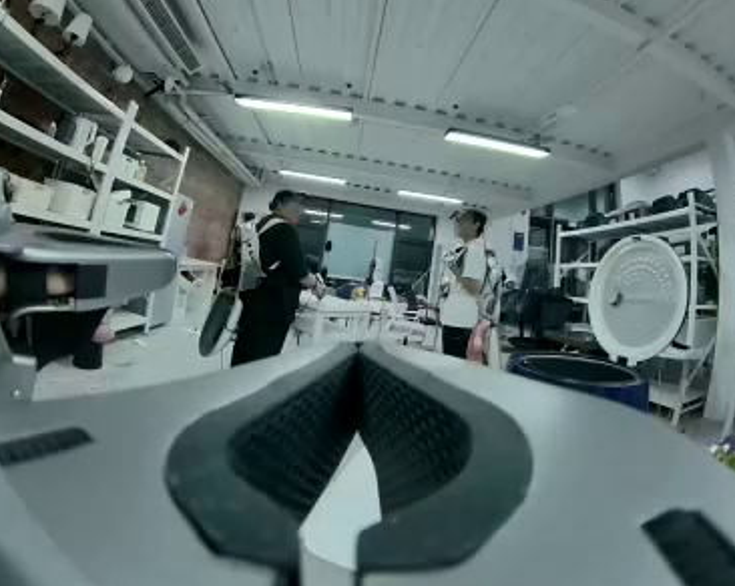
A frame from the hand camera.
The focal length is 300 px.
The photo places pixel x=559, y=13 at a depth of 122 centimeters.
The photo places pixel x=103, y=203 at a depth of 175 centimeters.
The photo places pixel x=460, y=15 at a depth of 144 centimeters.
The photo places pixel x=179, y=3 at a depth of 142 centimeters.
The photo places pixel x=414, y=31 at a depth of 167 centimeters.
